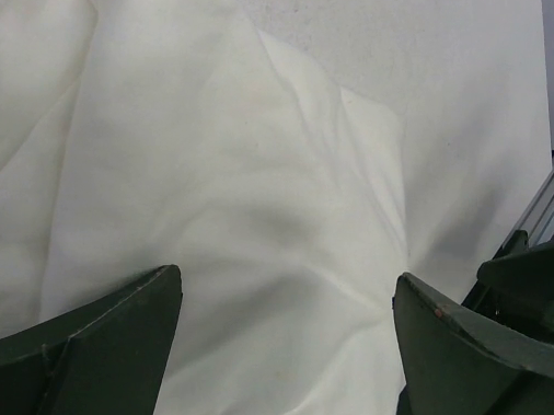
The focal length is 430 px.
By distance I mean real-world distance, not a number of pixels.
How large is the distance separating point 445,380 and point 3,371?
0.275 ft

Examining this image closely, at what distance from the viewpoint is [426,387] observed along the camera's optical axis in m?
0.105

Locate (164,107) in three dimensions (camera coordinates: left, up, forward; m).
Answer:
(0.038, 0.034, 0.150)

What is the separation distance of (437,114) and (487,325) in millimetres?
268

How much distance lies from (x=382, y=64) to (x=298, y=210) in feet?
0.451

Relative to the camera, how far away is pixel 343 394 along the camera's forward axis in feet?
0.726

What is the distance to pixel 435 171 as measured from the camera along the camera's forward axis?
13.03 inches

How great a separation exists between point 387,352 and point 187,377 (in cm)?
13.1

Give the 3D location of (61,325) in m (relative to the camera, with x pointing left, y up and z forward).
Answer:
(0.046, -0.026, 0.093)

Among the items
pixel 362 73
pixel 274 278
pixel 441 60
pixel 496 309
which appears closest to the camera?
pixel 274 278

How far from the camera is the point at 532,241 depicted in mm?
517

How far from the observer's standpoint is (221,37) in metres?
0.162

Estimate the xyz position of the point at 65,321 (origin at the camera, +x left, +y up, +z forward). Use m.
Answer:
(0.047, -0.025, 0.097)

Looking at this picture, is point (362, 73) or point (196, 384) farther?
point (362, 73)

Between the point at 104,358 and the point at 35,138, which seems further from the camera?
the point at 35,138

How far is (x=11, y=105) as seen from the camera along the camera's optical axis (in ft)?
0.455

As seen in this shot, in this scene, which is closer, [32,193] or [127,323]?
[127,323]

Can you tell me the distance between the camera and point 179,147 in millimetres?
154

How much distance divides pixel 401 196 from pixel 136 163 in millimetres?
173

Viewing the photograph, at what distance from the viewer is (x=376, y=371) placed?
0.791ft

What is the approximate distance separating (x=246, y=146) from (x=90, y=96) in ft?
0.195

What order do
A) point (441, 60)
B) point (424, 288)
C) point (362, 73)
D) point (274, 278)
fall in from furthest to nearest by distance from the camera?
1. point (441, 60)
2. point (362, 73)
3. point (274, 278)
4. point (424, 288)

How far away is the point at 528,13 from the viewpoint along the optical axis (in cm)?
46.1
